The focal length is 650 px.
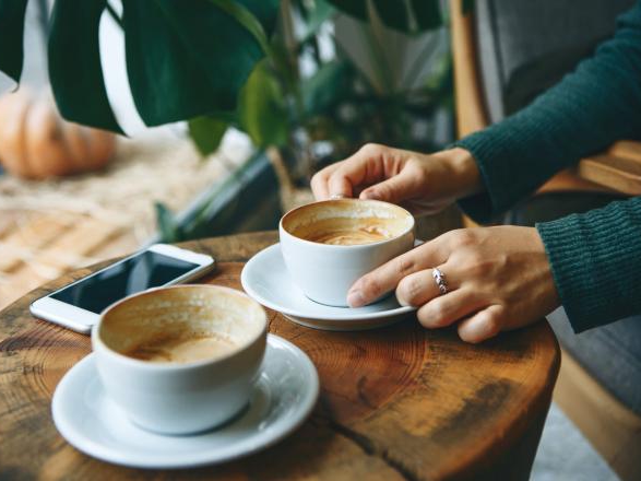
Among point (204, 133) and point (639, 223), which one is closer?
point (639, 223)

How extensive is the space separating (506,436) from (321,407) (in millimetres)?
158

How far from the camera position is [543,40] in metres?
1.40

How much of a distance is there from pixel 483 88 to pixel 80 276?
3.24 feet

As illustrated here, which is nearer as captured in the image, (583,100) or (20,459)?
(20,459)

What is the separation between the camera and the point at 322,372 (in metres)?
0.62

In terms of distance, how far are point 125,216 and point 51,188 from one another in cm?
33

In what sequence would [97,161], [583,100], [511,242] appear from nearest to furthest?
[511,242], [583,100], [97,161]

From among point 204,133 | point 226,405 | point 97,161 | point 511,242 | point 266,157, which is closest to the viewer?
point 226,405

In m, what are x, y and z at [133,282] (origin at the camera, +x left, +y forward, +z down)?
(0.23, 0.79, 0.05)

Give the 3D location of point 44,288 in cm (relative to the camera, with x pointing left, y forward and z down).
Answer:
(35, 81, 6)

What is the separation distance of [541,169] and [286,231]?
55cm

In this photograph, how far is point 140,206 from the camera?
210 centimetres

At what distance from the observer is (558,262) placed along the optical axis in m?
0.70

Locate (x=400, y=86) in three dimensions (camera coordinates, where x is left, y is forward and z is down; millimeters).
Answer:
(-334, 2708, -642)

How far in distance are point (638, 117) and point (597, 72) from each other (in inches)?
4.2

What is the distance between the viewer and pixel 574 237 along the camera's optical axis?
0.72 m

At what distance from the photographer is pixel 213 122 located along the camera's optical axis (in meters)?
1.40

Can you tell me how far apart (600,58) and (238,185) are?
5.04ft

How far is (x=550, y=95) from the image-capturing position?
3.77ft

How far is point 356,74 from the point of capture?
208 cm

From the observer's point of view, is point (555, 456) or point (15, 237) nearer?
point (555, 456)

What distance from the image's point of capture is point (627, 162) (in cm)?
98
